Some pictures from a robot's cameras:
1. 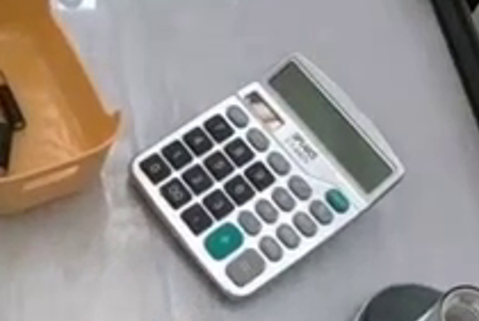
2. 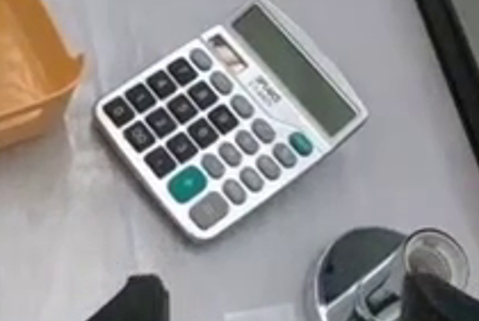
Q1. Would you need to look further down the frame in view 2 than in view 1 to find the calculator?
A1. No.

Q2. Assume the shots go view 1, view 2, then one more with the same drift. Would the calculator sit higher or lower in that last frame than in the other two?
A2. Higher.

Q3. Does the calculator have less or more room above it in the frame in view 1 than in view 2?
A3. More.

